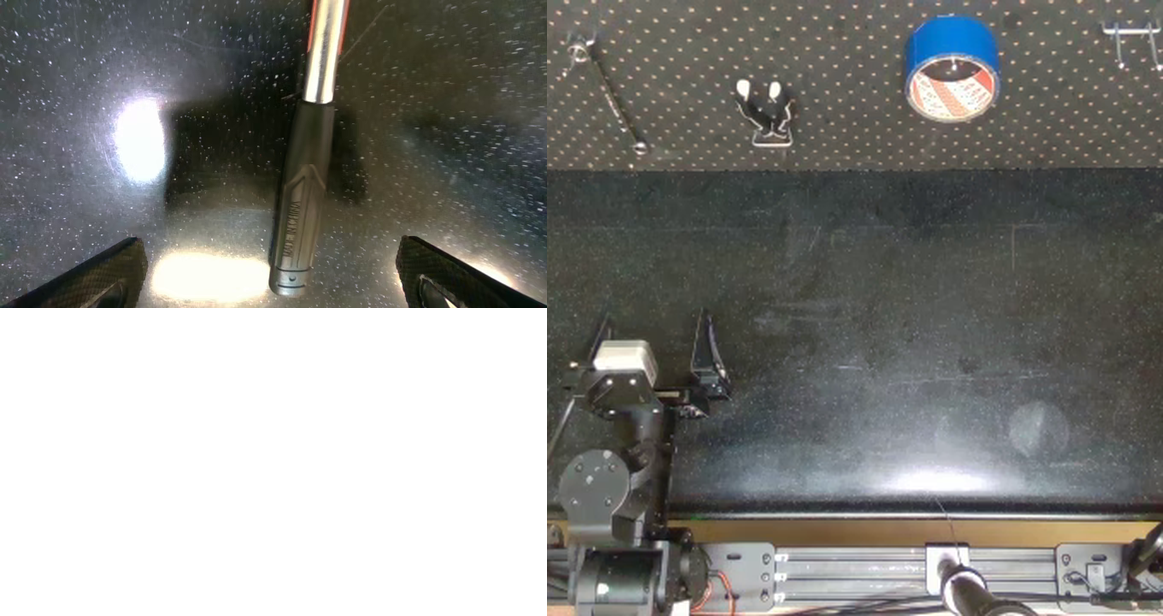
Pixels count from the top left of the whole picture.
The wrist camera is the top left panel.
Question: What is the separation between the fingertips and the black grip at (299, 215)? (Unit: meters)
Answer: 0.014 m

